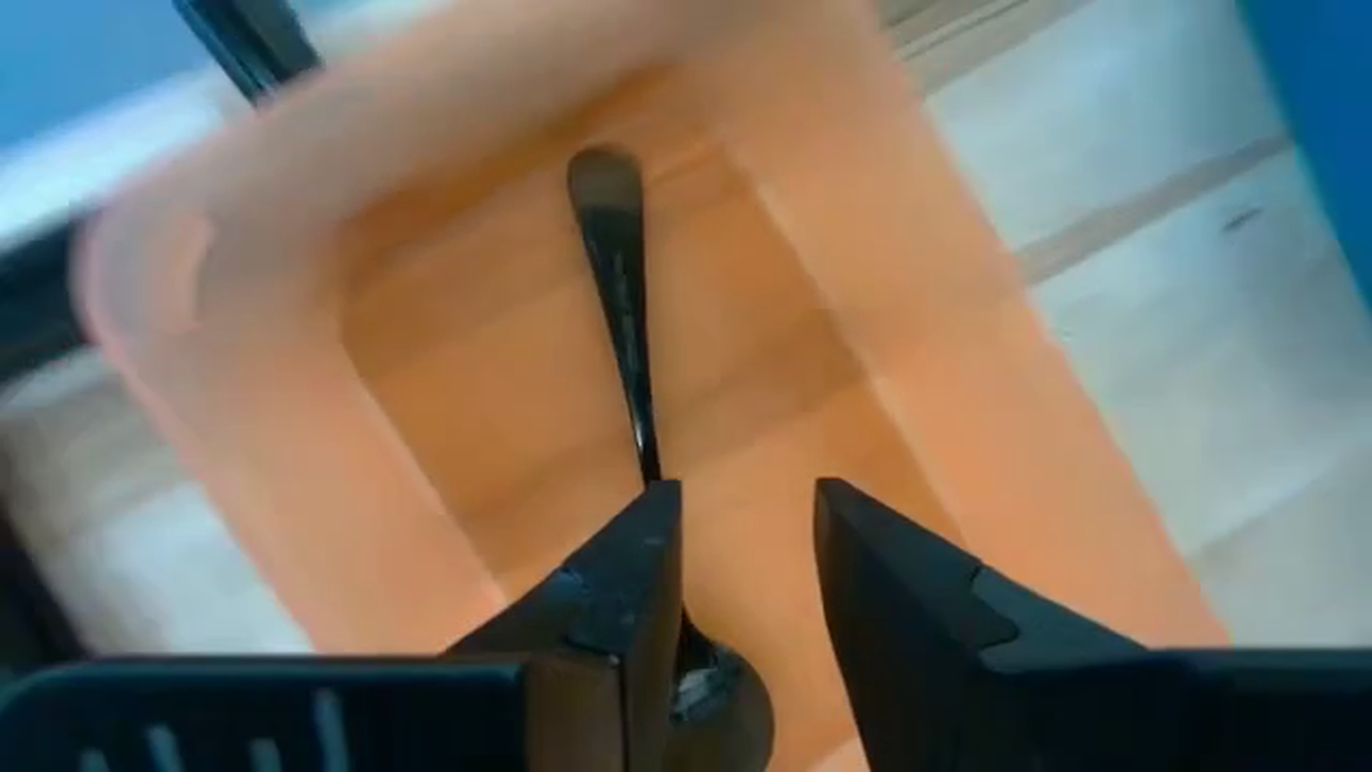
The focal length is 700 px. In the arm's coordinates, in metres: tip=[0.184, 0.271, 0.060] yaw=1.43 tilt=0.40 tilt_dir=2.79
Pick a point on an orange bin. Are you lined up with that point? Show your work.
Orange bin: pixel (260, 408)
Going straight down, the gripper lands at: (706, 477)
Error right in the image ≈ -0.109 m
Error up in the image ≈ 0.017 m
Image right, in the arm's axes = (cos(yaw), sin(yaw)) = (cos(1.43), sin(1.43)) = (0.140, 0.990)
Image up, in the arm's axes = (-sin(yaw), cos(yaw)) = (-0.990, 0.140)
Move = error right × image right + error up × image up = -0.109 × (0.140, 0.990) + 0.017 × (-0.990, 0.140) = (-0.032, -0.106) m
Target = tip + move = (0.184, 0.271) + (-0.032, -0.106) = (0.152, 0.165) m
Length of the move = √((-0.032)² + (-0.106)²) = 0.111 m
Lined up (within 0.02 m)? 0.111 ≥ 0.02, so no
